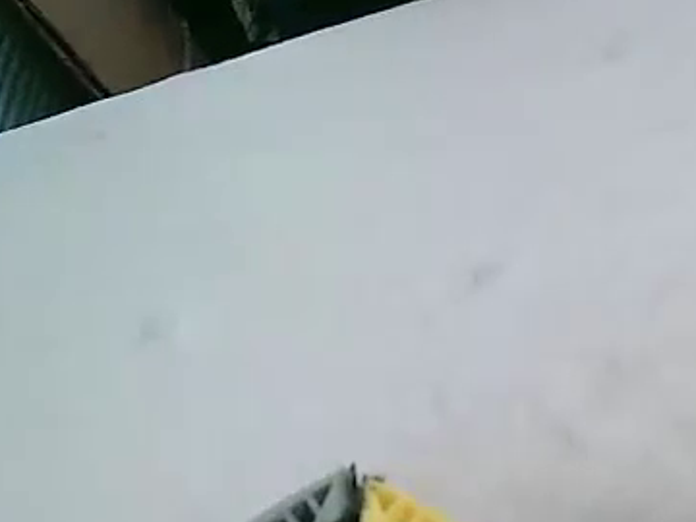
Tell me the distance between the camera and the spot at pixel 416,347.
The camera is 323mm from the spot at pixel 416,347.
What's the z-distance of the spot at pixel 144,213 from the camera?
434mm or so.
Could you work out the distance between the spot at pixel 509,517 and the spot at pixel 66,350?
Estimated: 212mm.
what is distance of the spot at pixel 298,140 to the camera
Its depth is about 435mm.
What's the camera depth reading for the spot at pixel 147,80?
That's 1224mm.
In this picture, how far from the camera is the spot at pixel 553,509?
Somewhere near 263mm.
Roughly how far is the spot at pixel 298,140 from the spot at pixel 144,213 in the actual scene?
Close to 83mm.
